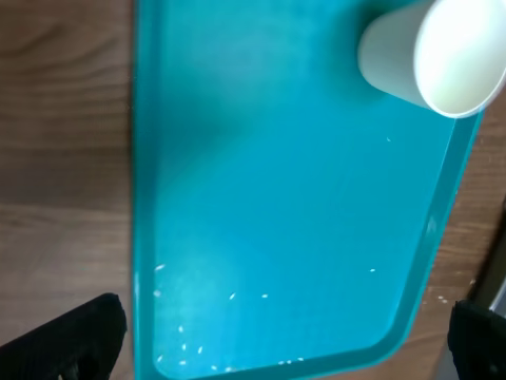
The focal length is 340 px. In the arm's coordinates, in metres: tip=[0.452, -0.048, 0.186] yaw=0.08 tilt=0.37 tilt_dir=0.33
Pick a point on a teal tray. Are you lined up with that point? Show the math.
Teal tray: pixel (299, 170)
Where the gripper would land: (200, 150)
Error right in the picture ≈ 0.081 m
Error up in the picture ≈ -0.025 m
Picture right, in the arm's axes = (cos(yaw), sin(yaw)) = (cos(0.08), sin(0.08)) = (0.997, 0.080)
Picture up, in the arm's axes = (-sin(yaw), cos(yaw)) = (-0.080, 0.997)
Move = error right × picture right + error up × picture up = 0.081 × (0.997, 0.080) + (-0.025) × (-0.080, 0.997) = (0.083, -0.018) m
New position = tip + move = (0.452, -0.048) + (0.083, -0.018) = (0.535, -0.066) m
Distance to move = √(0.083² + (-0.018)²) = 0.085 m
Lined up (within 0.02 m)? 0.085 ≥ 0.02, so no
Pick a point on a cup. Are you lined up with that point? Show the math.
Cup: pixel (438, 46)
Where the gripper would land: (200, 150)
Error right in the picture ≈ 0.137 m
Error up in the picture ≈ 0.073 m
Picture right, in the arm's axes = (cos(yaw), sin(yaw)) = (cos(0.08), sin(0.08)) = (0.997, 0.080)
Picture up, in the arm's axes = (-sin(yaw), cos(yaw)) = (-0.080, 0.997)
Move = error right × picture right + error up × picture up = 0.137 × (0.997, 0.080) + 0.073 × (-0.080, 0.997) = (0.131, 0.084) m
New position = tip + move = (0.452, -0.048) + (0.131, 0.084) = (0.583, 0.036) m
Distance to move = √(0.131² + 0.084²) = 0.156 m
Lined up (within 0.02 m)? 0.156 ≥ 0.02, so no
